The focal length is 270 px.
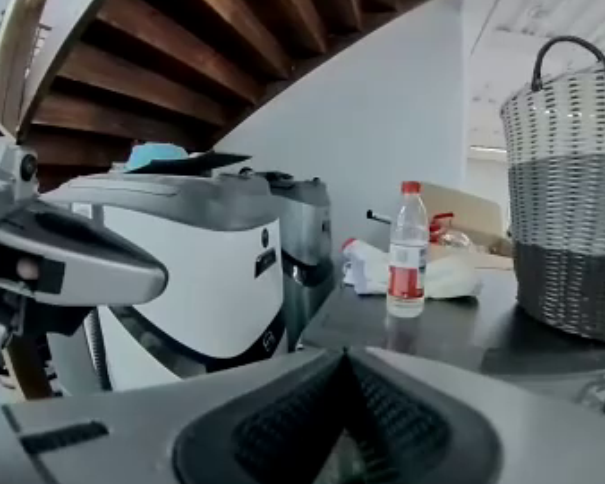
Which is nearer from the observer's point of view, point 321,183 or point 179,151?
point 179,151

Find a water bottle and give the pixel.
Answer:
(409, 248)

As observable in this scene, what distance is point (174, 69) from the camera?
1148mm

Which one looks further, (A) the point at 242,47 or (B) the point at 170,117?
(B) the point at 170,117

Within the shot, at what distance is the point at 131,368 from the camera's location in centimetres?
55.5

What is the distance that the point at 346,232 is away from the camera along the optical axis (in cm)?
177.7

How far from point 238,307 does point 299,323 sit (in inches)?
27.88

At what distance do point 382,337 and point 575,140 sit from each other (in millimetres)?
415

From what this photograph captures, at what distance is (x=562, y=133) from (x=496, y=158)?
4991mm

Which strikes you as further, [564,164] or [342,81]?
[342,81]

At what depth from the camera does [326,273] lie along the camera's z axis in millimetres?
1502

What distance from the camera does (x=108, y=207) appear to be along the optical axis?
0.51 m

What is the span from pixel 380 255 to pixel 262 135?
145.6 centimetres

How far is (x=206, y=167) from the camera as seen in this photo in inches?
26.01

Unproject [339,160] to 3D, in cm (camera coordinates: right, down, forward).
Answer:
(23.2, -52.9, 168.0)

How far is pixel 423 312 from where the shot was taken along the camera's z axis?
445mm

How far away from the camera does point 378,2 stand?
4.156 feet

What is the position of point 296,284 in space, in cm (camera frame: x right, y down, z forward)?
(-3.1, 19.7, 126.0)
